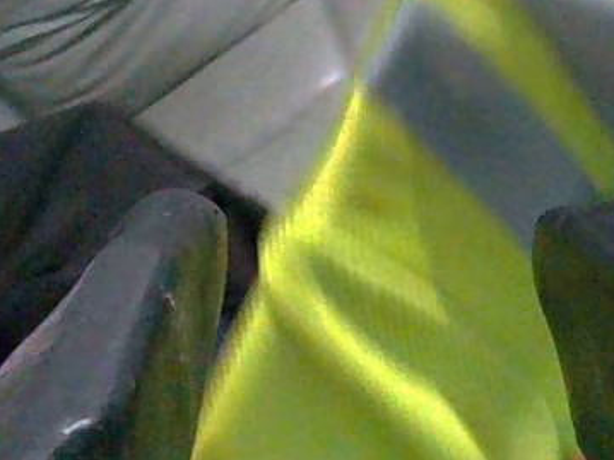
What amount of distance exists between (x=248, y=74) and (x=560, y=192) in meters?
0.800

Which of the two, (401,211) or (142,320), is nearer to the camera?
(142,320)

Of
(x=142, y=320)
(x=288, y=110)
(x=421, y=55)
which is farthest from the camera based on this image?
(x=288, y=110)

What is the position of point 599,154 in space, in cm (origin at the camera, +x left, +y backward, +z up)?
(-4.4, -10.0, 1.1)

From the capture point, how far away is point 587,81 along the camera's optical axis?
0.313 ft

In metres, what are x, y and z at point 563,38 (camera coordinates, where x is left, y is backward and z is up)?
(-0.036, -0.093, 0.027)

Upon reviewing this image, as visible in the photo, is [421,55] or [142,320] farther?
[421,55]

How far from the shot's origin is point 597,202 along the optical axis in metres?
0.101

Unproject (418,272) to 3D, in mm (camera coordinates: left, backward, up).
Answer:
(-17, -106, -7)

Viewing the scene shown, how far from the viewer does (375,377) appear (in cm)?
10.1

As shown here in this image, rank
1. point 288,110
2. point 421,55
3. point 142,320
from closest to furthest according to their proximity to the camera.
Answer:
point 142,320, point 421,55, point 288,110

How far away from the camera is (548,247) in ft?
0.306

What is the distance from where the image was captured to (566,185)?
0.102 metres

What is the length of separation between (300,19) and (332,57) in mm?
132

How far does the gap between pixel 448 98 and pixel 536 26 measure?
0.016 m

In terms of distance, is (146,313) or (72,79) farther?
(72,79)

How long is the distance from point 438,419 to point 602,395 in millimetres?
30

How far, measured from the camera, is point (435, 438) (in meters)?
0.104

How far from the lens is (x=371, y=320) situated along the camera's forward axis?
4.05 inches

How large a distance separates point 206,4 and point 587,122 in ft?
2.974

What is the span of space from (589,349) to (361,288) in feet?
0.109

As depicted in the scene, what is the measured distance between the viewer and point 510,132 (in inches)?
3.97

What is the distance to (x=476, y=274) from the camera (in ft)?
0.351
